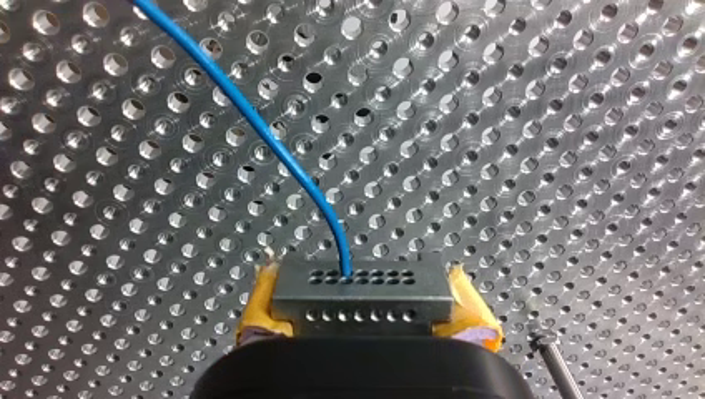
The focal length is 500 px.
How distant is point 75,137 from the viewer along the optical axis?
0.743 feet

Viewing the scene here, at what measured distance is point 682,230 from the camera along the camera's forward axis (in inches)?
11.37

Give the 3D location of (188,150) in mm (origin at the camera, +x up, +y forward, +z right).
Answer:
(29, 234, -77)

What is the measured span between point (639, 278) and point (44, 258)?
339mm

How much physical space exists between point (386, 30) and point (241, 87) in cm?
6.7

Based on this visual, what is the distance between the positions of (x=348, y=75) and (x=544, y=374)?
0.258m

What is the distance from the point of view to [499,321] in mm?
319

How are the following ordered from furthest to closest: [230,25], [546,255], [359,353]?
[546,255]
[230,25]
[359,353]

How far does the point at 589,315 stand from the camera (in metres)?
0.323

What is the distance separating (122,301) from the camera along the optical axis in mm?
283

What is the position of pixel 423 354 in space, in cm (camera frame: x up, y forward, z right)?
(-2.5, 8.7, 1.2)

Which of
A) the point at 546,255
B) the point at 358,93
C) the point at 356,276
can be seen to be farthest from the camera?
the point at 546,255

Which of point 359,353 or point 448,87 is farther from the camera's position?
point 448,87

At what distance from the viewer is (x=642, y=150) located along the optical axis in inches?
10.15

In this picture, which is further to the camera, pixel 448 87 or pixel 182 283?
pixel 182 283

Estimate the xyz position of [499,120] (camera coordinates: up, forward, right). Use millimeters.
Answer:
(45, 240, 69)

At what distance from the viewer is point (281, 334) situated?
121 mm

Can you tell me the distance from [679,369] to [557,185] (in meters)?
0.208

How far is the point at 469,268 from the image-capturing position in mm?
291

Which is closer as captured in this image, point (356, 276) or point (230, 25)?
point (356, 276)

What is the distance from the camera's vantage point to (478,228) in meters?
0.275

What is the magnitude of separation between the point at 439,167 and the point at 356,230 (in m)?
0.056

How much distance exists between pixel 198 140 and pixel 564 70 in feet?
0.560
